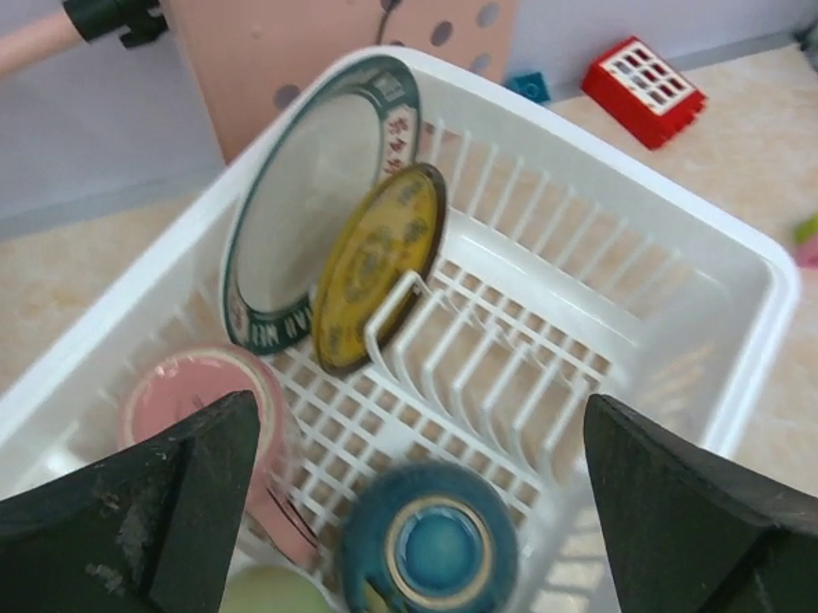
Would at least one of these be false in the camera view: 'the mug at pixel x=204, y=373 is right of the gripper', 'the gripper is left of the mug'?
yes

If the gripper swept sideways toward the mug, which of its sides, right or left, would the gripper reach last, as seen from the camera?
left

If the dish rack at pixel x=603, y=290 were pushed directly toward the centre of the photo, which way would it move in the image, right or left?
left

